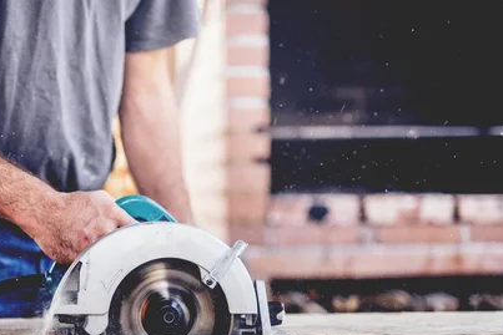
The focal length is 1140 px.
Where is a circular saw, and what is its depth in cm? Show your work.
Pixel: (164, 285)
Endpoints: (64, 275), (281, 305)
Span in pixels = √((281 − 64)² + (305 − 275)²) = 219 px
Actual span ≈ 27.6 cm
Depth = focal length × actual span / span in pixels = 1140 × 27.6 / 219 = 143.7 cm
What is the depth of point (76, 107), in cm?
200.8
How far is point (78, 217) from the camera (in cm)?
159.3
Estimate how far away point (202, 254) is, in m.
1.434
